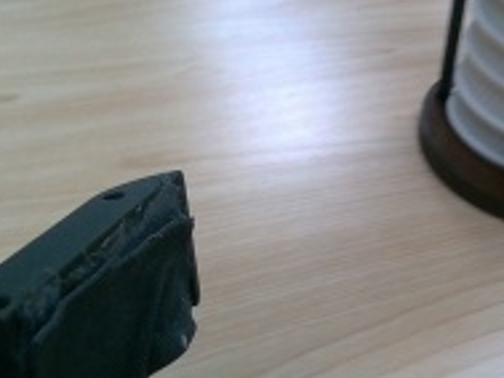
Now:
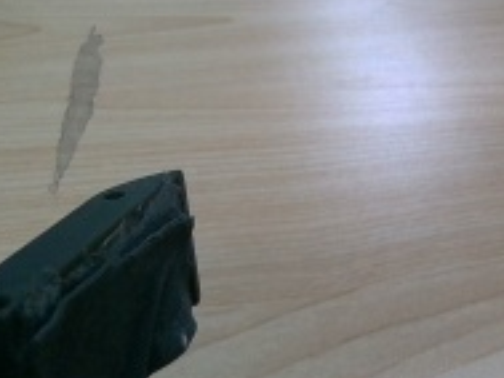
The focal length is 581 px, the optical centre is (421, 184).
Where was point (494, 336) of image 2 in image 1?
out of view
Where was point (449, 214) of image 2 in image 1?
[221, 295]
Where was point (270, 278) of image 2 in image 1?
out of view
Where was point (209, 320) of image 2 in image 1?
out of view
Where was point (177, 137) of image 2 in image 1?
out of view
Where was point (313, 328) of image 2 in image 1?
out of view
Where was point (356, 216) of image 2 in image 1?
hidden
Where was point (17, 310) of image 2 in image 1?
on the gripper
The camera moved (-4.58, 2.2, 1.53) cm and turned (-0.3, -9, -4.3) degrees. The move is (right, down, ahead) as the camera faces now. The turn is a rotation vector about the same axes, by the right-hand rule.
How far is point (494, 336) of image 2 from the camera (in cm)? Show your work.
Same point in image 1: out of view, so can't triangulate
Estimated depth ≈ 15.0 cm
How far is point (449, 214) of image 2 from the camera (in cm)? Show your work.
Same point in image 1: (221, 295)
Lens distortion: small
With the camera's turn undone = (221, 295) rotated by (0.3, 9, 4.3) degrees = (311, 276)
Disparity in x = 311 − 449 = -138 px
Pixels from centre = 311 − 421 = -110 px
Depth = (focal length × move right − pixels from centre × move ahead) ÷ disparity = (581 × (-4.58) − (-110) × 1.53) ÷ (-138) = (-2660.98 − (-168.3)) ÷ (-138) = -2492.68 ÷ (-138) = 18.1 cm
